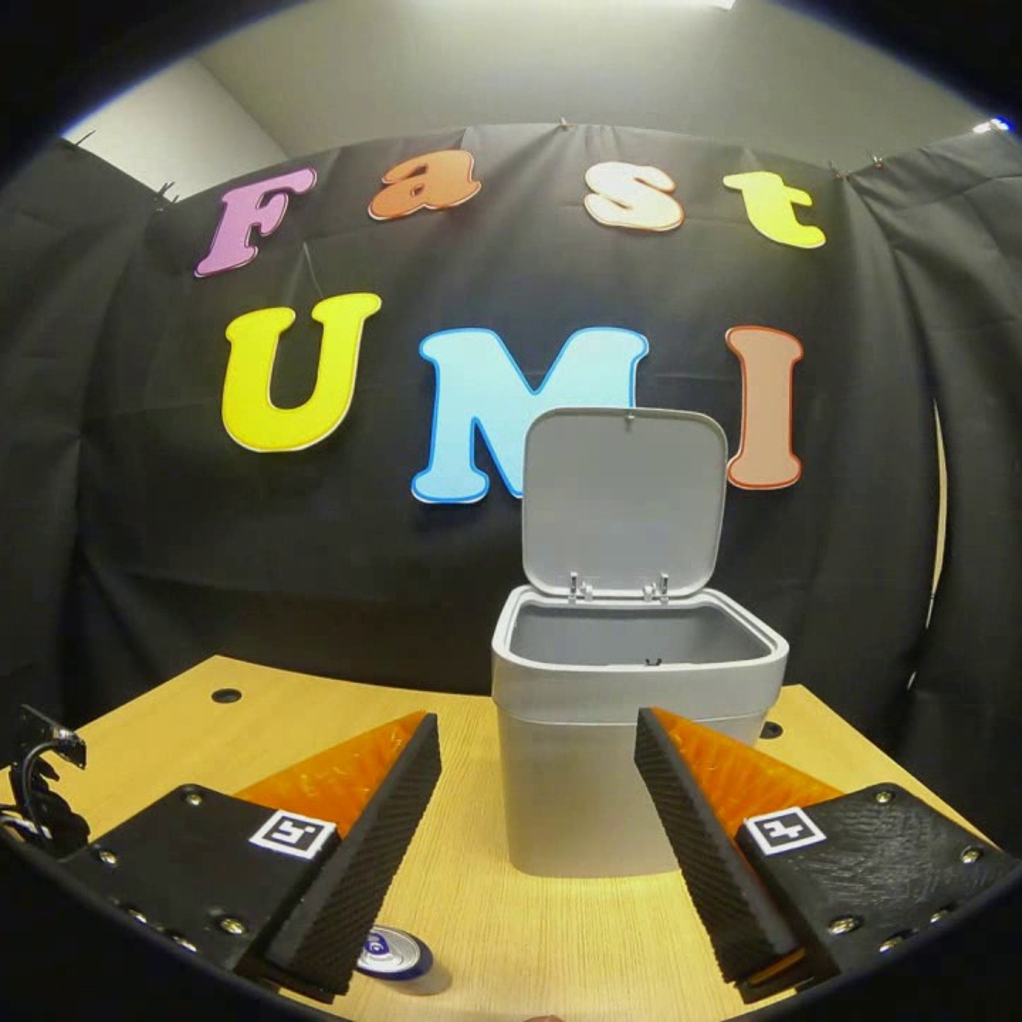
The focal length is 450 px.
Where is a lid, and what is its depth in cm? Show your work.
Position in the image: (623, 463)
Endpoints: (523, 502), (723, 502)
Size in pixels = 723 - 523 = 200 px
True size ≈ 19.6 cm
Depth = focal length * true size / size in pixels = 450 * 19.6 / 200 = 44.1 cm
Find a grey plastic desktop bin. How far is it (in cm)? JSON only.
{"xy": [623, 640], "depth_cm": 45.3}
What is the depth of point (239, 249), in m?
0.572
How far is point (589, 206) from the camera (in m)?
0.620
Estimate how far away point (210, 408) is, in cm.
60.5
